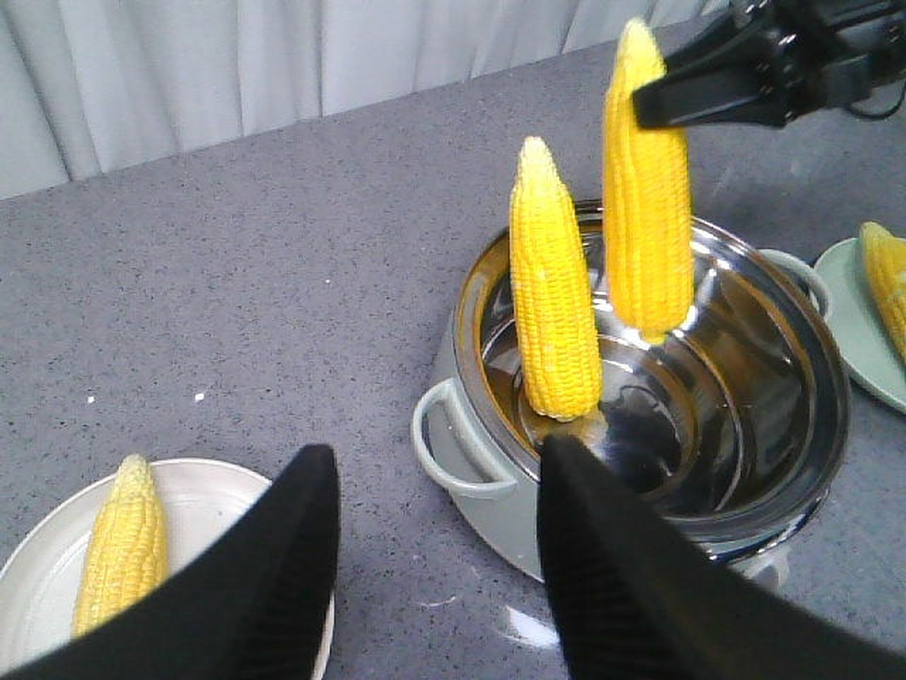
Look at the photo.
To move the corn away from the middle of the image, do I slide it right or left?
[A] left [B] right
[A] left
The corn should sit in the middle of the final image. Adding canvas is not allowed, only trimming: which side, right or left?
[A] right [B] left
[A] right
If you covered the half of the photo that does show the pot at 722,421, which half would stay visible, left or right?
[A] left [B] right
[A] left
